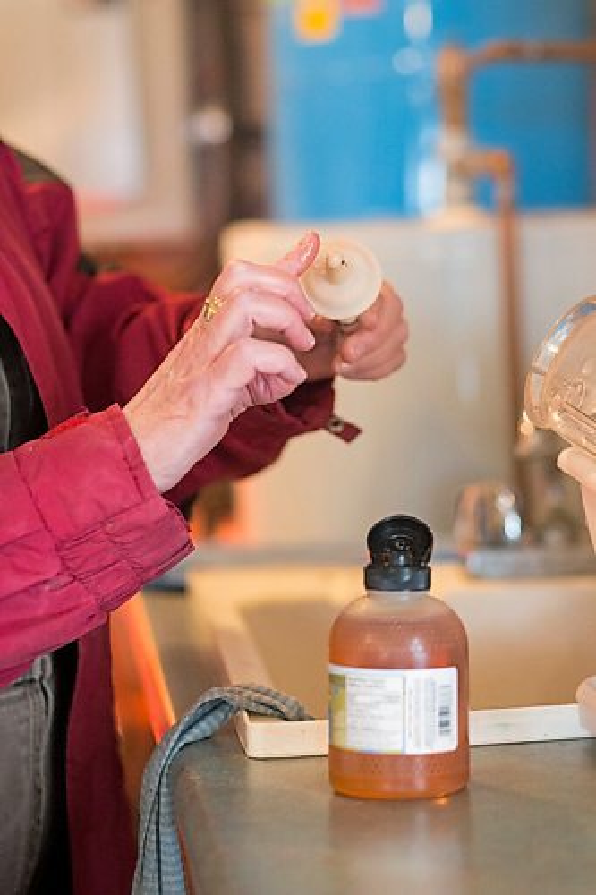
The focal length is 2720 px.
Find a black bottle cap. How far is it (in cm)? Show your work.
Location: (400, 555)
Edge pixels: (392, 589), (407, 516)
Apparent size = sqrt((407 - 392)^2 + (589 - 516)^2) = 75 px
True size ≈ 4.4 cm
Depth = focal length * true size / apparent size = 2720 * 4.4 / 75 = 159.6 cm
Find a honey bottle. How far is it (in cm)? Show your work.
Location: (400, 677)
Edge pixels: (400, 516), (400, 795)
Apparent size = 795 - 516 = 279 px
True size ≈ 16.3 cm
Depth = focal length * true size / apparent size = 2720 * 16.3 / 279 = 158.9 cm
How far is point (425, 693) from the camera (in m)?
1.576
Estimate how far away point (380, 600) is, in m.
1.610
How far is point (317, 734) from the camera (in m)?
1.688
